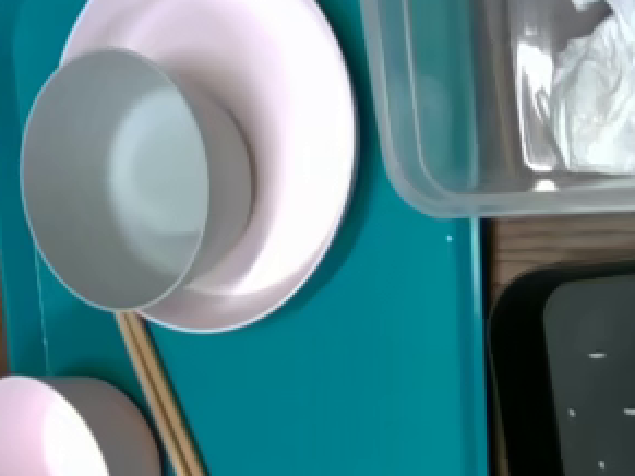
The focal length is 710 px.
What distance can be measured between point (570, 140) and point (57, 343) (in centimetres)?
33.7

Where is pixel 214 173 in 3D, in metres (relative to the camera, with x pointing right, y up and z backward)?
(-0.042, 0.027, -0.316)

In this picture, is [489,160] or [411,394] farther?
[411,394]

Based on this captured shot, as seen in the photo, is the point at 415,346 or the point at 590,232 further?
the point at 415,346

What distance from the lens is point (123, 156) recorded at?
0.40 meters

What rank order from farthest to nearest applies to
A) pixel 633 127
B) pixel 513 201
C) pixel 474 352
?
1. pixel 474 352
2. pixel 633 127
3. pixel 513 201

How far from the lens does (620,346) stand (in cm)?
27.0

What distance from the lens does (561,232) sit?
284mm

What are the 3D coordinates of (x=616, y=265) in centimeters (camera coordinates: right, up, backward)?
(11.8, -1.0, -26.6)

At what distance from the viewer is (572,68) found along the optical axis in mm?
241

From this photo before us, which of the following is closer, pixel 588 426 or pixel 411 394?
pixel 588 426

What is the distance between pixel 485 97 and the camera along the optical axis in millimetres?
290

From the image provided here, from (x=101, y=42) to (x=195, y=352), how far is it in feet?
0.55

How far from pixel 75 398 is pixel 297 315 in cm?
13.0

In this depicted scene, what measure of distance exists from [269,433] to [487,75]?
20.9 centimetres

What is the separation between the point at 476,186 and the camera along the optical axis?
0.29 m

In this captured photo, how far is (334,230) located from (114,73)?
139mm

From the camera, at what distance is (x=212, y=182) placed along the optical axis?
31.5 cm

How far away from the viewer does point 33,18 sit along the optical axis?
1.442 ft

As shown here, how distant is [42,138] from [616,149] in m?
0.28

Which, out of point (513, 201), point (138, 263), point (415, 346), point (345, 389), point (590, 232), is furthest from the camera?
point (138, 263)

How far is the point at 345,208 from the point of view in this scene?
1.027 feet

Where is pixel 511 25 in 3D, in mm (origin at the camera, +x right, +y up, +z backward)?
(79, 86, -285)
